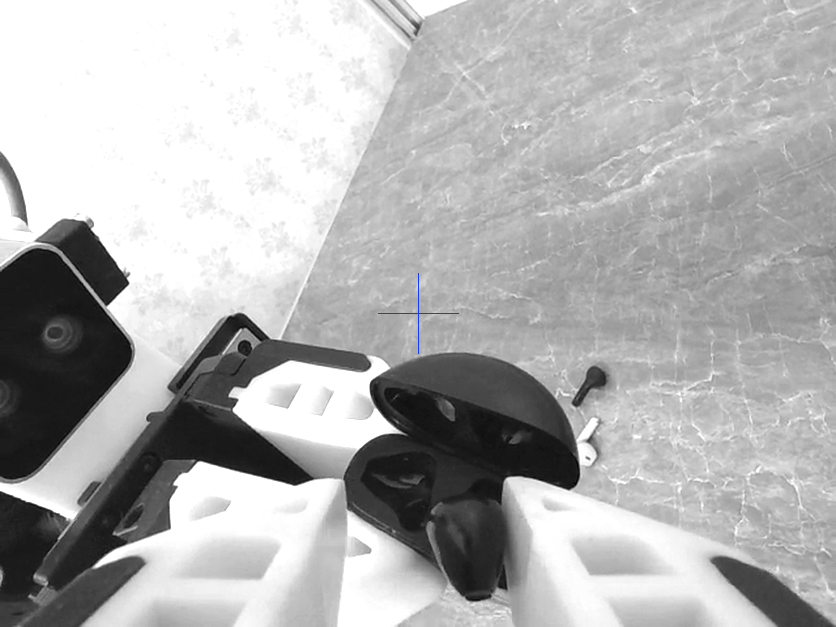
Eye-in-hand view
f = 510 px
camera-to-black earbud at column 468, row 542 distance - 8 centimetres
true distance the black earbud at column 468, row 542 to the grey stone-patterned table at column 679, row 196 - 36 centimetres
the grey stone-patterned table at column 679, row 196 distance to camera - 37 centimetres
